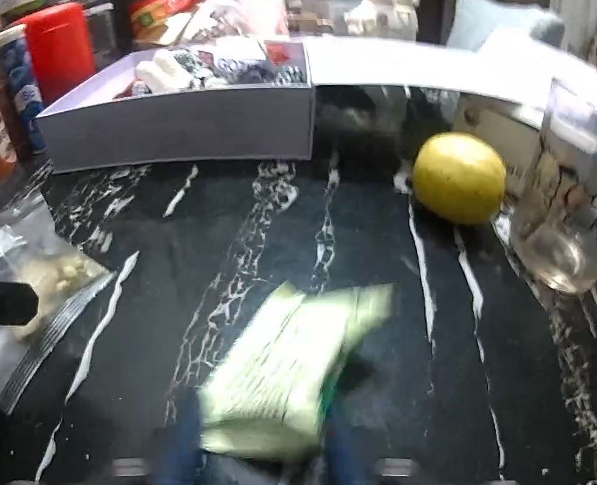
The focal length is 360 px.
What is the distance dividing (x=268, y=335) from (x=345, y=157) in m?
0.185

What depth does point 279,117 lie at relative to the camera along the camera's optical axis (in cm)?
24.3

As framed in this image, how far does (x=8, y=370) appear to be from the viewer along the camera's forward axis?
0.122 metres

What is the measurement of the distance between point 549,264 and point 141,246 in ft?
0.774

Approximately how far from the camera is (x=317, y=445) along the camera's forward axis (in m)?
0.102

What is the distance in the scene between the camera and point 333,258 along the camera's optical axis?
186mm

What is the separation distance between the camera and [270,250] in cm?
18.9

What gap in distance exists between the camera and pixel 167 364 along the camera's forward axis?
0.135 meters

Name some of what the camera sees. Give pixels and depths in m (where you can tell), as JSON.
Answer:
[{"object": "glass mug", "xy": [585, 203]}, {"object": "yellow fruit", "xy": [458, 176], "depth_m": 0.185}, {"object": "open white box", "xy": [183, 127], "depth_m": 0.245}, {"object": "pale green-white soft packet", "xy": [287, 365], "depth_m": 0.112}]

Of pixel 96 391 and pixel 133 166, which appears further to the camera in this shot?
pixel 133 166

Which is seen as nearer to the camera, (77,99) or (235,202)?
(235,202)

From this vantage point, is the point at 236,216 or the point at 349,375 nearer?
the point at 349,375

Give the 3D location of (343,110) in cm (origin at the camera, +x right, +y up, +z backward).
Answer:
(4.9, 13.8, -35.6)

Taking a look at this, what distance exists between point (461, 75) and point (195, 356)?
28.9cm

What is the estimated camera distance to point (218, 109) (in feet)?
0.778

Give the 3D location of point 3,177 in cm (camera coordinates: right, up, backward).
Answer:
(-25.9, 7.2, -23.9)

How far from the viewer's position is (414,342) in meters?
0.149

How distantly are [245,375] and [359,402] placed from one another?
0.157 ft
